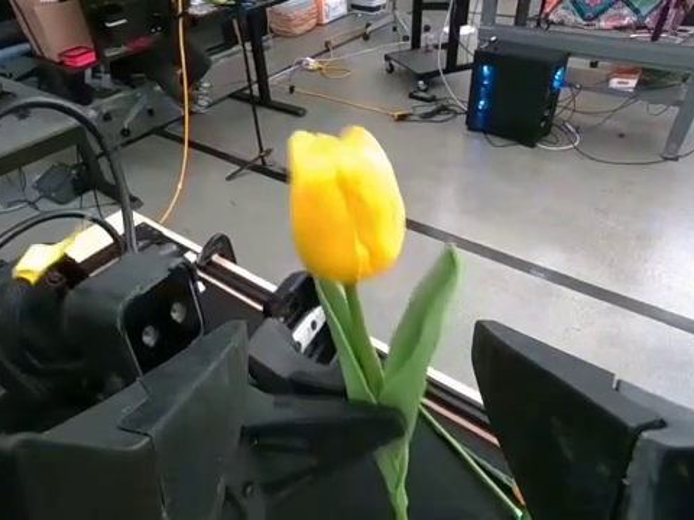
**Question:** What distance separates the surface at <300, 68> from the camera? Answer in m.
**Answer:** 4.065m.

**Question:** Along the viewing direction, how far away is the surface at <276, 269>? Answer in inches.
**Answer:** It's about 81.8in away.

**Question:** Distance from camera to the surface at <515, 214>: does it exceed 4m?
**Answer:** no

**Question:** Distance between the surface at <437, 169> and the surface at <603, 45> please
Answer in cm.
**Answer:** Somewhere around 107.8cm.

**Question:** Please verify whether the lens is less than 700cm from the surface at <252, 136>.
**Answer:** yes

